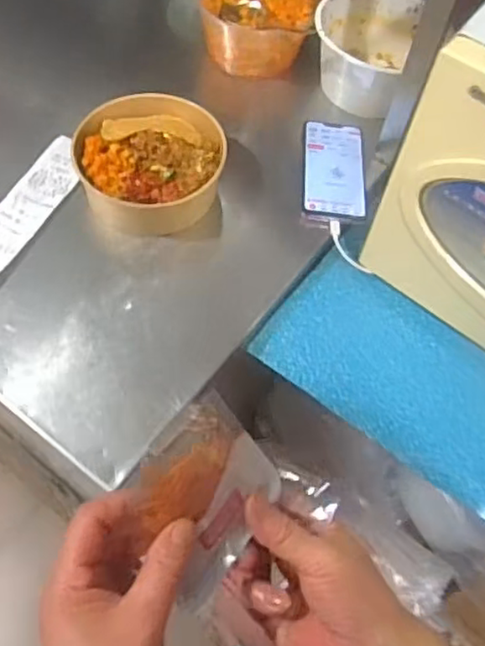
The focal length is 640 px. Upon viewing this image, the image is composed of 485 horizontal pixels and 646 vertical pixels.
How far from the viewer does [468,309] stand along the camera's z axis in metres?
0.645

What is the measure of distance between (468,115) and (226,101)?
496 millimetres

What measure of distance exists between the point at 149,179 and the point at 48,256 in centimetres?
13.0

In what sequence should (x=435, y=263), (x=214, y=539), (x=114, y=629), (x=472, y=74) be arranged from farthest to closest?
(x=435, y=263), (x=472, y=74), (x=214, y=539), (x=114, y=629)

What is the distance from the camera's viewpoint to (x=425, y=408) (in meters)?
0.640

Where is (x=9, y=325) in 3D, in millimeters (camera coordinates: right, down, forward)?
(-221, 0, 616)

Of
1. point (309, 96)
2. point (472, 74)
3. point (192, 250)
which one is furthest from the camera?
point (309, 96)

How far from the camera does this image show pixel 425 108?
0.497m

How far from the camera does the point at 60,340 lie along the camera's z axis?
614mm

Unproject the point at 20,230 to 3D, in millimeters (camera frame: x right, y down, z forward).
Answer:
(-232, -99, 663)

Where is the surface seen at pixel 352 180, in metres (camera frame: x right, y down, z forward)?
(0.128, -0.168, 0.727)

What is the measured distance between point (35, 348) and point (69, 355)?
0.032 m

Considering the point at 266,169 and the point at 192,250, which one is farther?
the point at 266,169

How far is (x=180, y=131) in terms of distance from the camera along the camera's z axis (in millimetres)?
676

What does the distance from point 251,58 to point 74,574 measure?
65.6cm

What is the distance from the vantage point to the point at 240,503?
0.380m

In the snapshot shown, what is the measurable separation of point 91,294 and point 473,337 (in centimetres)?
40.0

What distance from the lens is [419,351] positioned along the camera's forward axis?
0.674 metres

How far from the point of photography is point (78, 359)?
1.990 feet

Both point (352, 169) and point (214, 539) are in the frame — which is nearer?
point (214, 539)

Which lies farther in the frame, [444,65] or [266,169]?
[266,169]

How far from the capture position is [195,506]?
0.361m

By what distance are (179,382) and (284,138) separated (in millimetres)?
452
